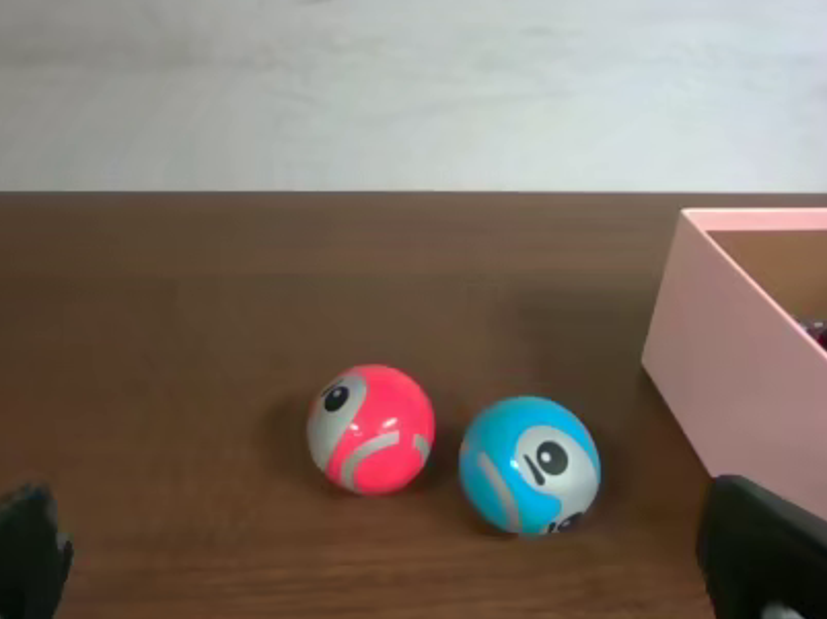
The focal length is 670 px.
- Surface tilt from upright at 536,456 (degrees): 51
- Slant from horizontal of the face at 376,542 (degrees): 0
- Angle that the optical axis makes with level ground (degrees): 33
